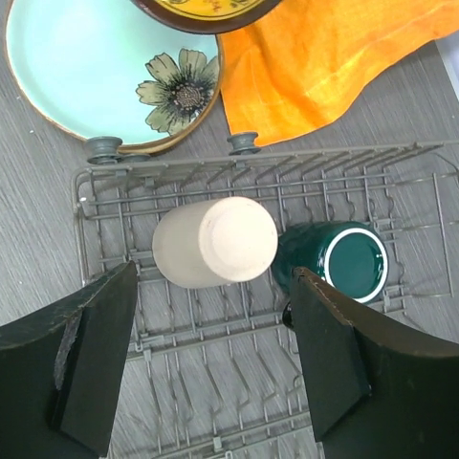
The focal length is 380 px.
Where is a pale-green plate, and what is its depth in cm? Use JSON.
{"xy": [104, 71], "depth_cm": 36.1}
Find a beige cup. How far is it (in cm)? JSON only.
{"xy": [214, 243], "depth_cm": 25.8}
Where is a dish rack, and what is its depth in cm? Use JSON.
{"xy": [212, 387], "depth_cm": 39.2}
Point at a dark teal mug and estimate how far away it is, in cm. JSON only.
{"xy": [344, 252], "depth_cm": 33.8}
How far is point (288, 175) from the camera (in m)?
0.434
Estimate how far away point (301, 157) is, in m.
0.366
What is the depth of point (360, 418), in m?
0.075
